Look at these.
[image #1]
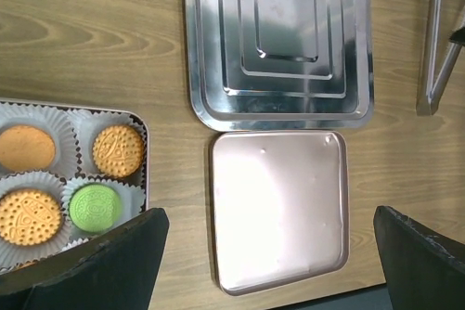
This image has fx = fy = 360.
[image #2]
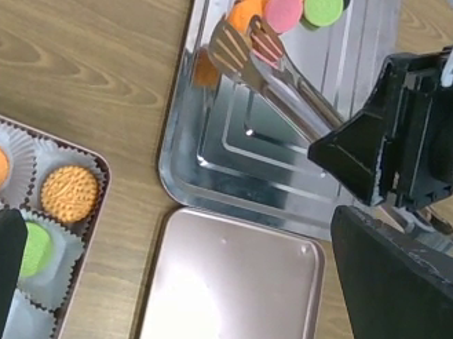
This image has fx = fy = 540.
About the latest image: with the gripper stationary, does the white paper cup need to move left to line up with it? no
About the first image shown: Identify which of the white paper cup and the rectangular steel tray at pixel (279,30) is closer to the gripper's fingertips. the white paper cup
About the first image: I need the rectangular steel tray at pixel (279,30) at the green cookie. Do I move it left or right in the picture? left
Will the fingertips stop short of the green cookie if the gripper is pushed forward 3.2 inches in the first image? yes
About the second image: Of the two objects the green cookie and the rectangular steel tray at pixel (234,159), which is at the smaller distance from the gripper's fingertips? the green cookie
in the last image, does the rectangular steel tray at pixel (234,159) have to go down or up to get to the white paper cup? down
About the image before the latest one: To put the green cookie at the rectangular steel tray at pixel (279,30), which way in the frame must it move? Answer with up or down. up
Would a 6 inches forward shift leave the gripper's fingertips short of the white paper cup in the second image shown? no
